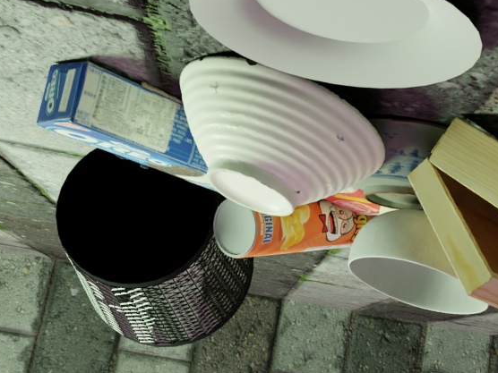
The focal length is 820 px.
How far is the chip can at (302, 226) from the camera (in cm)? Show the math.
Opposite edges: (213, 217), (373, 217)
Actual span across the view ≈ 17.6 cm
Span in pixels = 373 - 213 = 160 px
Depth = focal length · actual span / span in pixels = 820 · 17.6 / 160 = 90.2 cm
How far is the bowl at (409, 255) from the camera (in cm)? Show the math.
Opposite edges: (387, 211), (458, 315)
Actual span across the view ≈ 11.5 cm
Span in pixels = √((458 - 387)² + (315 - 211)²) = 126 px
Depth = focal length · actual span / span in pixels = 820 · 11.5 / 126 = 74.8 cm
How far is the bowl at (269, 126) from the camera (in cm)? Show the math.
Opposite edges: (180, 92), (383, 161)
Actual span across the view ≈ 17.1 cm
Span in pixels = √((383 - 180)² + (161 - 92)²) = 214 px
Depth = focal length · actual span / span in pixels = 820 · 17.1 / 214 = 65.5 cm
